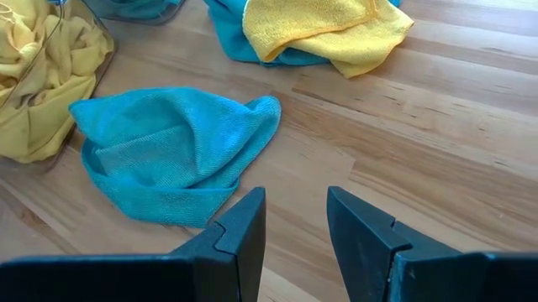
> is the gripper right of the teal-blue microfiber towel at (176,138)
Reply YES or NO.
YES.
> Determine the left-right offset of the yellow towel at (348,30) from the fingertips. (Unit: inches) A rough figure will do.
3 inches to the right.
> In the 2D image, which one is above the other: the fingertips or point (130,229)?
The fingertips.
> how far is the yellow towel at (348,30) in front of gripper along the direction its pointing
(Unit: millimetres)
226 millimetres.
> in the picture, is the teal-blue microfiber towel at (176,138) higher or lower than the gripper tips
Higher.
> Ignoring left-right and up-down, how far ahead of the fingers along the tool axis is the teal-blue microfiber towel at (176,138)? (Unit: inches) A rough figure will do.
7 inches.
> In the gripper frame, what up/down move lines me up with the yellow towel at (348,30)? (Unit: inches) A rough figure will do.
3 inches up.
